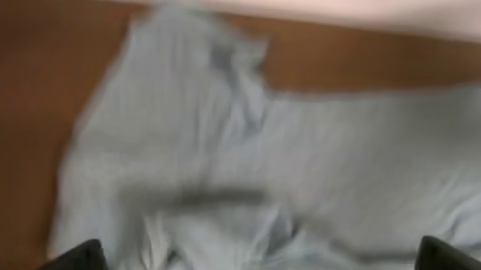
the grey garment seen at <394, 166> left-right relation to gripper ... right
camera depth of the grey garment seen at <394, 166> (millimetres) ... 410
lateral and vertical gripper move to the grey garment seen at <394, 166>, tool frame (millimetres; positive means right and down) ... (166, 137)
